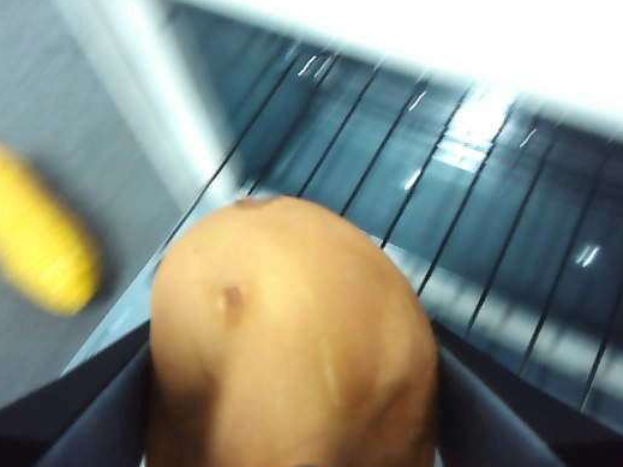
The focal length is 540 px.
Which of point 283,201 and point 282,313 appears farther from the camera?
point 283,201

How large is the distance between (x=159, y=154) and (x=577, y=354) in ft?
0.92

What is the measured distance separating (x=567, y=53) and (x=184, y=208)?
0.27 metres

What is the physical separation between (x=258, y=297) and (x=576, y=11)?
9.4 centimetres

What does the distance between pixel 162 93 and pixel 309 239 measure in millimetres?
171

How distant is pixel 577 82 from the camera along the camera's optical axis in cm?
11.7

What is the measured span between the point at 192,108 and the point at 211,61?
0.03 m

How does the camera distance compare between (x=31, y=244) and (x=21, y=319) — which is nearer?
(x=31, y=244)

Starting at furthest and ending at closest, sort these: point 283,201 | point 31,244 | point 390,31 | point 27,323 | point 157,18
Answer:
point 27,323 > point 31,244 > point 157,18 > point 390,31 > point 283,201

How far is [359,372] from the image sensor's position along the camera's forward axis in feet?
0.28

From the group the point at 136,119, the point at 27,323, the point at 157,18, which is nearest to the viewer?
the point at 157,18

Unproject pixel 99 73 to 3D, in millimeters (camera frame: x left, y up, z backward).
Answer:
(164, 123, -413)

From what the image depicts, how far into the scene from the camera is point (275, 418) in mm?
79

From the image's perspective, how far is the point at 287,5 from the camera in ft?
0.47

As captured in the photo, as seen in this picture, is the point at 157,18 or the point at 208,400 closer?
the point at 208,400

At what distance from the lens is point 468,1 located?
0.406 feet

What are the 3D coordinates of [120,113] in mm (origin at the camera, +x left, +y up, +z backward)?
(140, 88, -393)

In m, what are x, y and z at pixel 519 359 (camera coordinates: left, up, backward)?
(-0.096, -0.059, -0.256)

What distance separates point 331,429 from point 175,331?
0.103 ft

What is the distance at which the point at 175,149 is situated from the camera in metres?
0.29

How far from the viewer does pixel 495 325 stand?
25.8cm

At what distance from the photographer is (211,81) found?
22.5cm

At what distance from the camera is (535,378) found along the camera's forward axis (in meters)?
0.25
